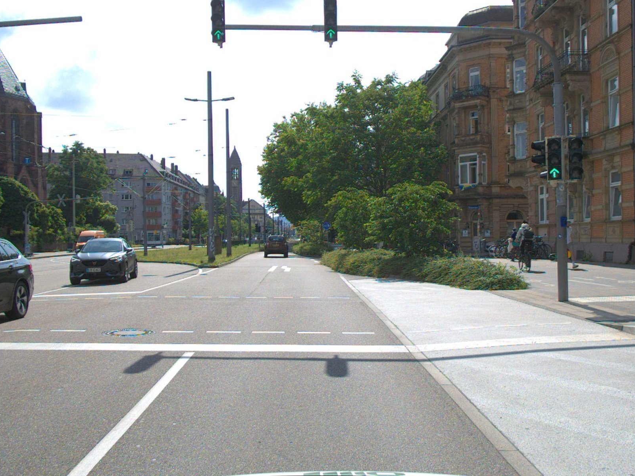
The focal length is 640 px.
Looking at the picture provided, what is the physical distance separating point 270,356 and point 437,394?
8.30 feet

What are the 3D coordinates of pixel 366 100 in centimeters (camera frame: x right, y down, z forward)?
(443, -1177, 5731)

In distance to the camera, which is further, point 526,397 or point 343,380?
point 343,380

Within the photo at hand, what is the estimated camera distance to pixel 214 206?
34455 mm

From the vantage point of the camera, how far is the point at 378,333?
9980mm

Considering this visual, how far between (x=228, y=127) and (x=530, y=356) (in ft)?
127

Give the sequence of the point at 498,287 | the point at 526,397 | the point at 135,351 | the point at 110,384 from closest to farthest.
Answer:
1. the point at 526,397
2. the point at 110,384
3. the point at 135,351
4. the point at 498,287

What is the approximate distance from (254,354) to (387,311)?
5.10 meters

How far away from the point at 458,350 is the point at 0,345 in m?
6.11

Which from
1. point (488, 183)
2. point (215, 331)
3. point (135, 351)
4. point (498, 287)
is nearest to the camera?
point (135, 351)

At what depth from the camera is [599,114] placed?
28.0 meters

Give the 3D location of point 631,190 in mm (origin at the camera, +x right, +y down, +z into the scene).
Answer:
(12467, -1807, 25396)

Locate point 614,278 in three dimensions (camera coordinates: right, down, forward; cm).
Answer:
(843, 110, 1819)

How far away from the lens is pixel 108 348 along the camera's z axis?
8524mm

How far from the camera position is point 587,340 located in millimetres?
8470

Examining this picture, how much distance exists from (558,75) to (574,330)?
19.5 feet

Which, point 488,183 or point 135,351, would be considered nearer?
point 135,351

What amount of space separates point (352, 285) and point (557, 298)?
7.62 metres

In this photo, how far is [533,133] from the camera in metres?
35.8

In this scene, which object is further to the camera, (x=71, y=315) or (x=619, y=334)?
(x=71, y=315)

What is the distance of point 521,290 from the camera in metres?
15.6

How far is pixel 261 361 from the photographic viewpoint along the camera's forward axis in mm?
7709

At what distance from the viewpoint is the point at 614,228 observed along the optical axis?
88.0 ft
